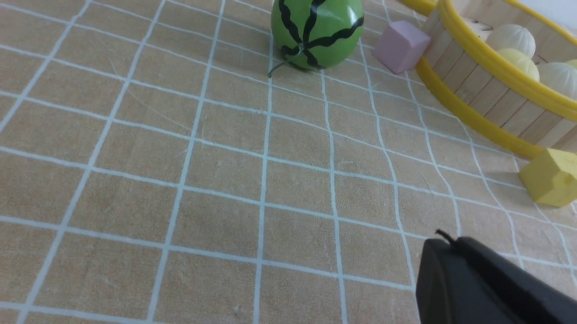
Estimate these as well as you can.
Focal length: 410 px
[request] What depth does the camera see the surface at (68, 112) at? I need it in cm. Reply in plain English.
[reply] The range from the camera to the surface at (68, 112) is 23.1 cm.
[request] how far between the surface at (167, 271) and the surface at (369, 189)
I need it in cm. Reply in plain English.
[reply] The straight-line distance between the surface at (167, 271) and the surface at (369, 189) is 14.7 cm.
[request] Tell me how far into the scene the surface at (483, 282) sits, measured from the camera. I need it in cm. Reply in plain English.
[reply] The surface at (483, 282) lies at roughly 9.3 cm from the camera.
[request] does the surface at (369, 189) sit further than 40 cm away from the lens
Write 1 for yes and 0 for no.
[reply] 0
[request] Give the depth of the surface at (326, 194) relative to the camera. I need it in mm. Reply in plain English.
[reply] The z-distance from the camera to the surface at (326, 194) is 264 mm.
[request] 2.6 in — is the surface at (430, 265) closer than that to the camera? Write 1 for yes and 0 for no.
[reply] 0
